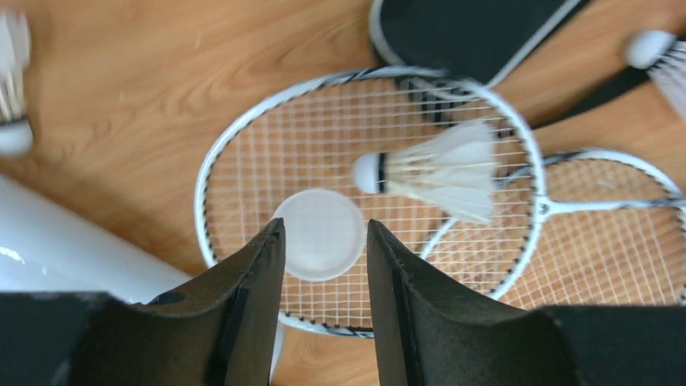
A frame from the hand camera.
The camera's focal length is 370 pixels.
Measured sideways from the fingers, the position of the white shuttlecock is 62 millimetres to the right.
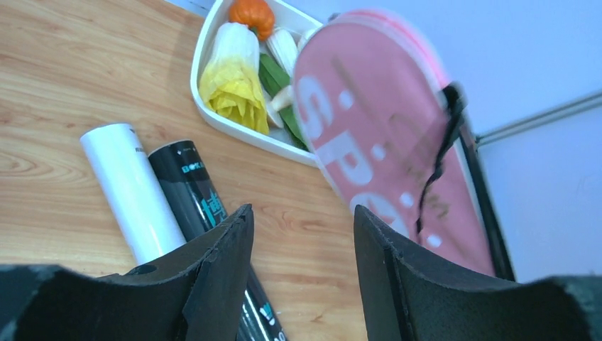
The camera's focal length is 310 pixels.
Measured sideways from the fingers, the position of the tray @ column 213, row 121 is 139 millimetres to the left.
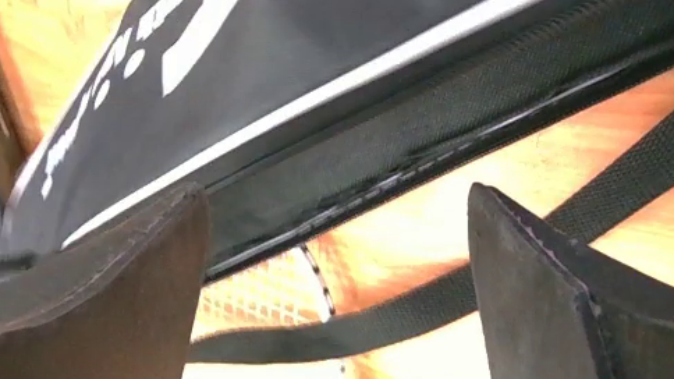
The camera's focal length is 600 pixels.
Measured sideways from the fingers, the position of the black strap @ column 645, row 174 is 108 millimetres to the right.
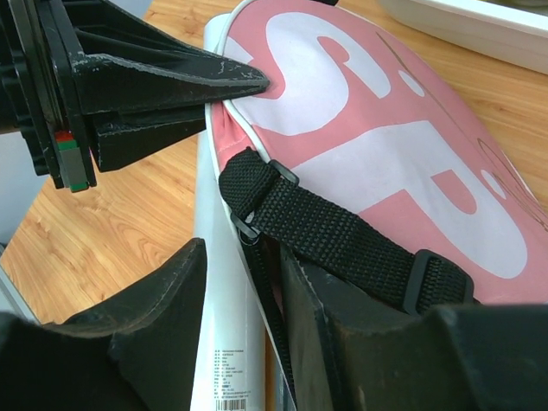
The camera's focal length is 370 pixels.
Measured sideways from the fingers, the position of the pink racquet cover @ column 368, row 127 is 58 millimetres to the right.
